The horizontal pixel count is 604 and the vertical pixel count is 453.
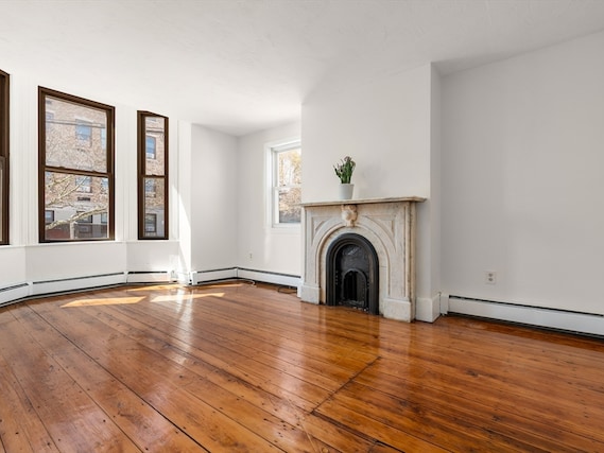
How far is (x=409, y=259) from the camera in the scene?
3.18 meters

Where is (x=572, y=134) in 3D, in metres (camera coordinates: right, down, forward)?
(2.36, -0.80, 2.78)

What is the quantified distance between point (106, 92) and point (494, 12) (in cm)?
404

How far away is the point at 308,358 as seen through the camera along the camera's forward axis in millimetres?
2303

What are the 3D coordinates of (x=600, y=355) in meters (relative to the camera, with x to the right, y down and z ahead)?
(2.17, 0.94, 2.32)

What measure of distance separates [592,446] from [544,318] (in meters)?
1.75

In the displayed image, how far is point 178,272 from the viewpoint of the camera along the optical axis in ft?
17.1

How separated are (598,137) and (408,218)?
1.66 metres

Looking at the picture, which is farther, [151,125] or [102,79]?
[151,125]

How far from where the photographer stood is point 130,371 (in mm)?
2102

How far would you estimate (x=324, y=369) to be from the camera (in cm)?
212

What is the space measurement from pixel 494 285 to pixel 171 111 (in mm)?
4598

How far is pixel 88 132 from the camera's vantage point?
4.66 m

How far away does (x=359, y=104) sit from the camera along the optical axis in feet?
12.1

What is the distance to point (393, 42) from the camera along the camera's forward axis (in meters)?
2.82

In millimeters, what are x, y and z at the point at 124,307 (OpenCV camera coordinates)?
(-2039, 928, 3715)

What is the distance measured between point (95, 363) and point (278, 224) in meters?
3.28

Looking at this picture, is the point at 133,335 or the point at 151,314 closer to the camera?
the point at 133,335

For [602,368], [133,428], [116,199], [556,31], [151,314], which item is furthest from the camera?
[116,199]

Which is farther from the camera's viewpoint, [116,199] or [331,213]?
[116,199]

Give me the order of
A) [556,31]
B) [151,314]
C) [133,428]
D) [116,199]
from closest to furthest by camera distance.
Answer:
[133,428]
[556,31]
[151,314]
[116,199]

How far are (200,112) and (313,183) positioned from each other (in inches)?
79.5

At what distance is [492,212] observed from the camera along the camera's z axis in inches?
125
